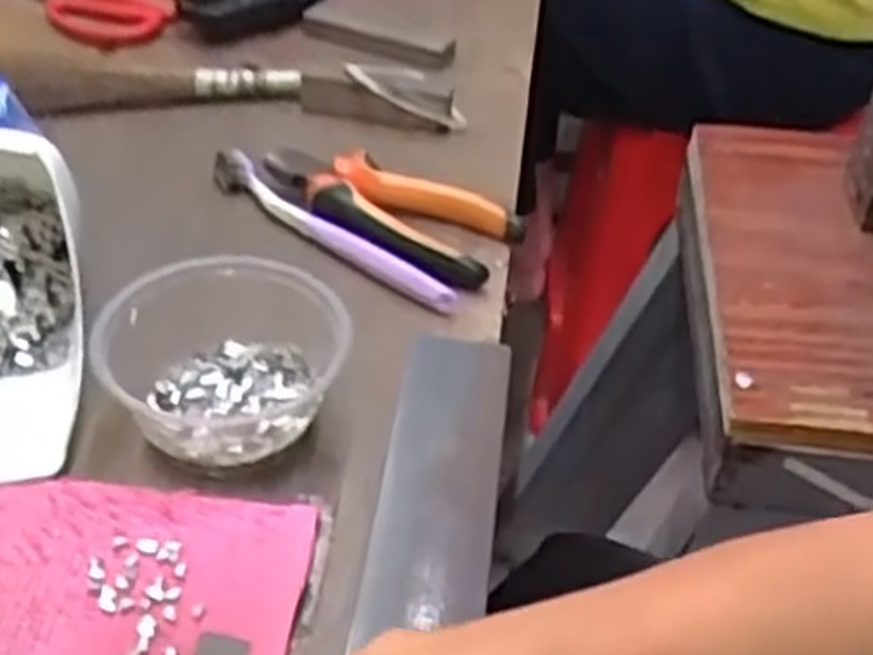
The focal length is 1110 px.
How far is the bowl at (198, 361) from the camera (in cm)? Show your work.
Edge pixels: (88, 345), (352, 345)
Real span ≈ 11.6 cm
Apparent span = 352 - 88 = 264 px
Depth = focal length · real span / apparent span = 1110 · 11.6 / 264 = 48.8 cm
